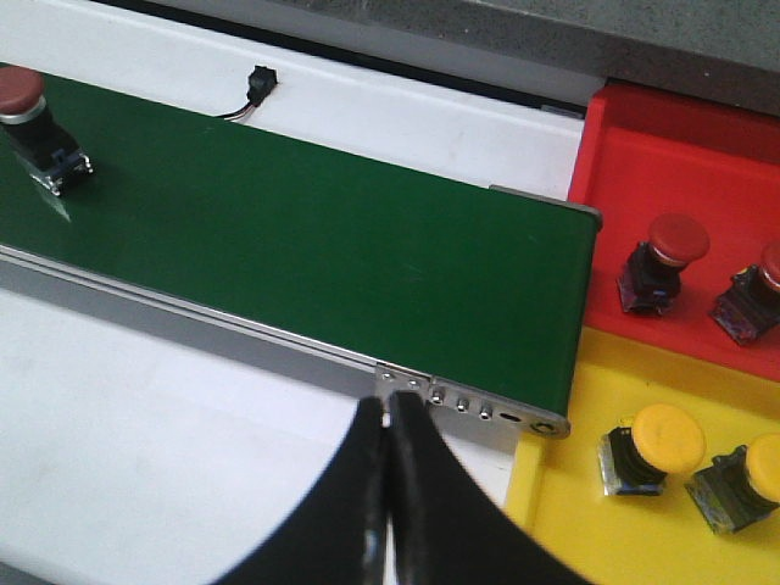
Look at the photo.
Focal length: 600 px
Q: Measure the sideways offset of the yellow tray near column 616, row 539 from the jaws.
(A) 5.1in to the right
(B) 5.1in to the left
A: A
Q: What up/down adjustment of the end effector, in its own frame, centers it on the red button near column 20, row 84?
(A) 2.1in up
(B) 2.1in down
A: A
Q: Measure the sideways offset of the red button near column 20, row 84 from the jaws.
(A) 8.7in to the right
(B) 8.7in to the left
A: B
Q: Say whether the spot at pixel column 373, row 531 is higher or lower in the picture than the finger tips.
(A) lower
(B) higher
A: A
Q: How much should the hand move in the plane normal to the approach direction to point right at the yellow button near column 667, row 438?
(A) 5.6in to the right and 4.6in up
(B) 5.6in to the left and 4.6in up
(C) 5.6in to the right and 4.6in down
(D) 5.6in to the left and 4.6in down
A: C
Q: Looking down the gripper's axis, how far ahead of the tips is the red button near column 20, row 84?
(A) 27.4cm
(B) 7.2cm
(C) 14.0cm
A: A
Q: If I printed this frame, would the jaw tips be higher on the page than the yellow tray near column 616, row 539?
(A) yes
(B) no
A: A
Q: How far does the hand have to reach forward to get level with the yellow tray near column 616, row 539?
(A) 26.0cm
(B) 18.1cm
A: B
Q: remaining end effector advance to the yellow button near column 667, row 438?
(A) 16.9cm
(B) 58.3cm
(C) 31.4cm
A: A
